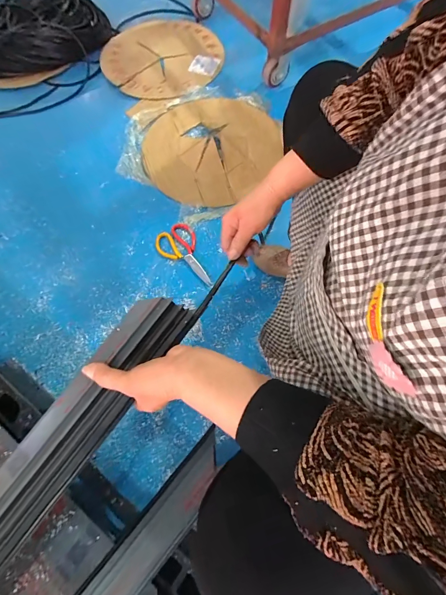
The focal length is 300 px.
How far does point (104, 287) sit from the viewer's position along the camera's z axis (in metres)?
0.810

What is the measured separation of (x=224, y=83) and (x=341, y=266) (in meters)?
1.151

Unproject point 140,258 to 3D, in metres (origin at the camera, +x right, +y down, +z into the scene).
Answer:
(-0.233, -0.111, 0.844)

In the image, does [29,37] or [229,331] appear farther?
[29,37]

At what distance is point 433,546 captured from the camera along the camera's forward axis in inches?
6.76

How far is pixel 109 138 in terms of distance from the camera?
3.355ft

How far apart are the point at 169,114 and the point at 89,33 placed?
1.671 ft

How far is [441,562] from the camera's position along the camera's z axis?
165mm

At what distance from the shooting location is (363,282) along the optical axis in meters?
0.236

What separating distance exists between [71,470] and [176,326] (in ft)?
0.707

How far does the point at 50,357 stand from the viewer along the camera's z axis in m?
0.744

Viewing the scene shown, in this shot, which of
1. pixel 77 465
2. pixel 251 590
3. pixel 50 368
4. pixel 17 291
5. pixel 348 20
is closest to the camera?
pixel 251 590

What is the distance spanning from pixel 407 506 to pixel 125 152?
1.093 meters

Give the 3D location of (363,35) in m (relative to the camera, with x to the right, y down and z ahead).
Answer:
(0.541, -1.009, 1.148)

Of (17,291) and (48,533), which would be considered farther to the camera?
(17,291)

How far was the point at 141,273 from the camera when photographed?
825 millimetres

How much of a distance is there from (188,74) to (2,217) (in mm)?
830

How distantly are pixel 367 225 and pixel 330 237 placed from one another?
0.139 feet

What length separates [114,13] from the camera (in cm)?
125.0

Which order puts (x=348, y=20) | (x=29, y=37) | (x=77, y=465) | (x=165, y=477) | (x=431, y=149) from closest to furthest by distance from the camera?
(x=431, y=149) < (x=77, y=465) < (x=165, y=477) < (x=348, y=20) < (x=29, y=37)

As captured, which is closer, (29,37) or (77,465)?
(77,465)

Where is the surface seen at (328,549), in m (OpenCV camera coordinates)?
(0.080, 0.192, 0.226)

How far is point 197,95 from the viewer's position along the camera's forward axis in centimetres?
108.5
